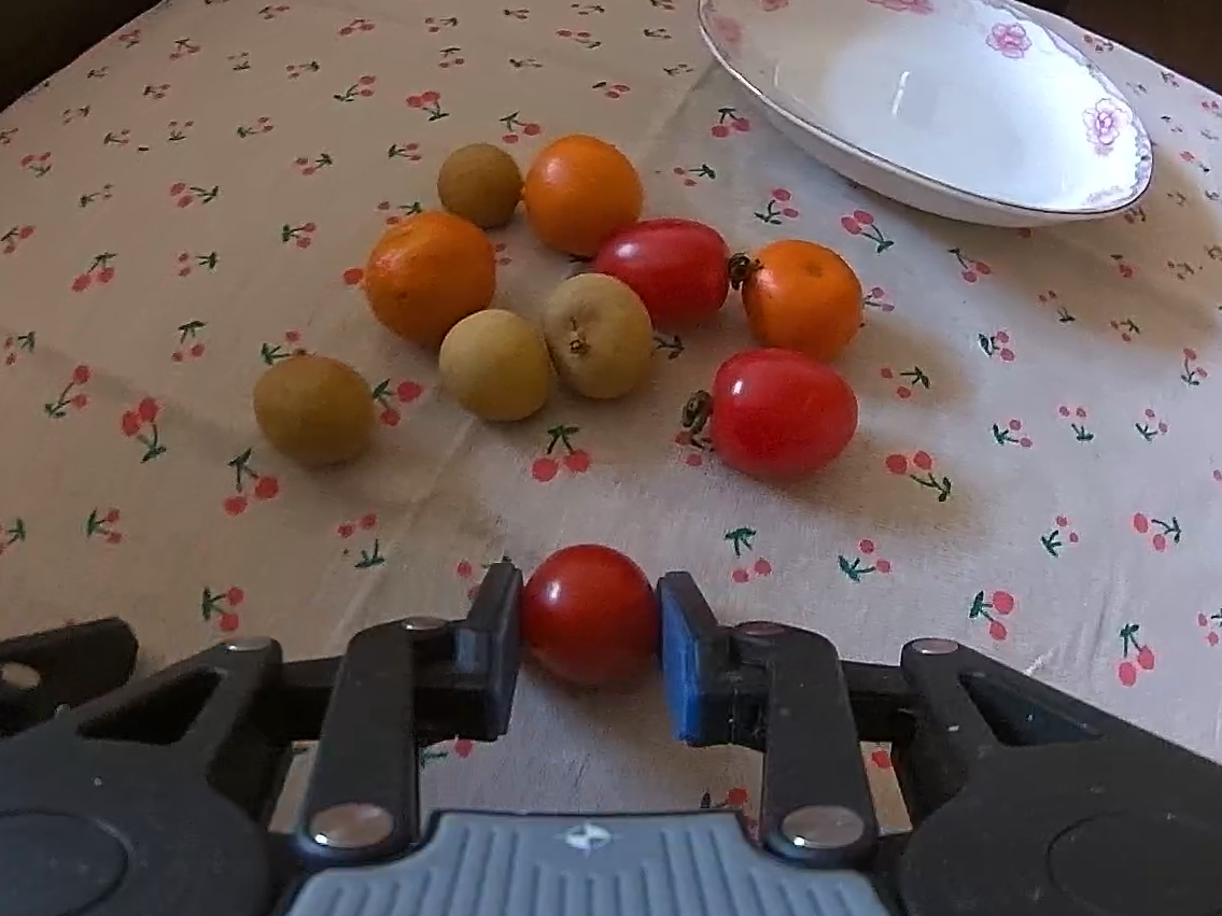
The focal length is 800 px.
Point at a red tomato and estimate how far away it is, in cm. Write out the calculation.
Location: (587, 608)
Edge pixels: (590, 545), (590, 685)
Size in pixels = 685 − 545 = 140 px
Actual size ≈ 2.5 cm
Depth = focal length × actual size / size in pixels = 800 × 2.5 / 140 = 14.3 cm
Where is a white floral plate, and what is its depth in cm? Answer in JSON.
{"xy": [898, 69], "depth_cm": 30.4}
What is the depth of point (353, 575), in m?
0.17
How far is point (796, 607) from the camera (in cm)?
17.5
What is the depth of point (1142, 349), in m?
0.23
